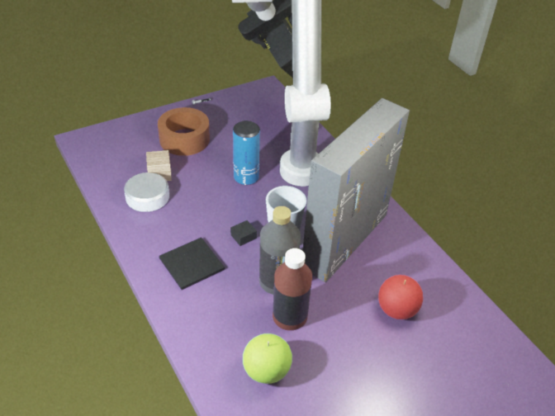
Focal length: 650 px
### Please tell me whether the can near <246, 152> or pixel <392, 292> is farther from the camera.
can near <246, 152>

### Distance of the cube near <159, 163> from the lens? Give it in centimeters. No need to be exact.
133

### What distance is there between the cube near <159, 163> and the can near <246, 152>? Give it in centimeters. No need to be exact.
18

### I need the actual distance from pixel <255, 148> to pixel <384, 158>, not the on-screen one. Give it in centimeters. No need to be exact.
29

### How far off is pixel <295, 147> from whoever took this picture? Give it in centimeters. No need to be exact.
132

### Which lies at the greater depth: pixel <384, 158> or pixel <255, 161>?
pixel <255, 161>

